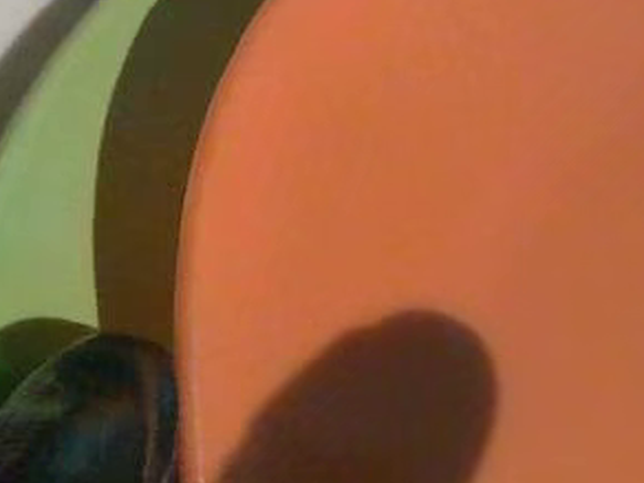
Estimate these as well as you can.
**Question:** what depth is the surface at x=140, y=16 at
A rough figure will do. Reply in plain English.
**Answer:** In this image, the depth of the surface at x=140, y=16 is roughly 13 centimeters.

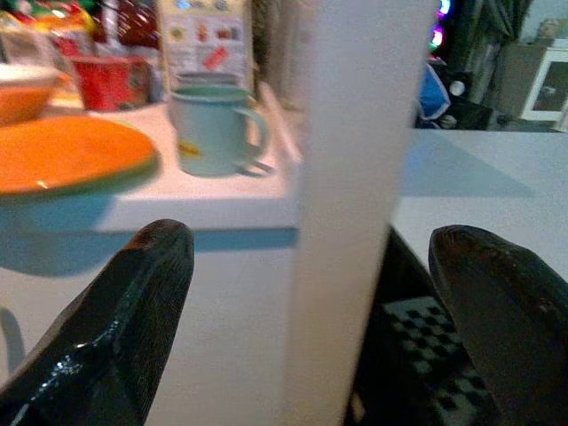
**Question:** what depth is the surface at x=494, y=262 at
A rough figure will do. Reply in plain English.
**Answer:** In this image, the depth of the surface at x=494, y=262 is roughly 7 centimeters.

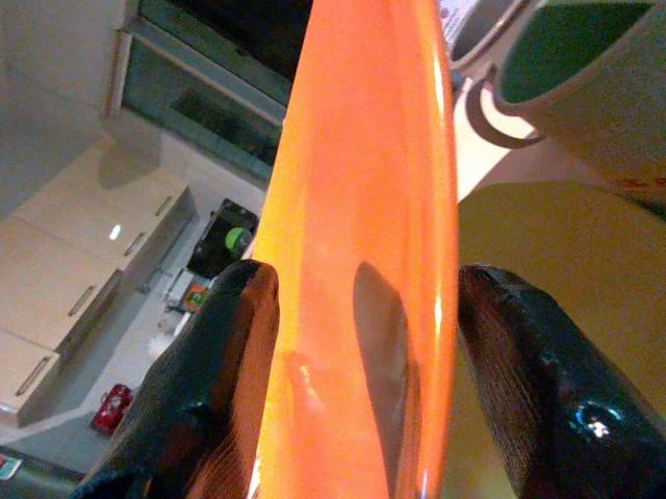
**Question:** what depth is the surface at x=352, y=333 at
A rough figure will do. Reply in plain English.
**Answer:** In this image, the depth of the surface at x=352, y=333 is roughly 14 centimeters.

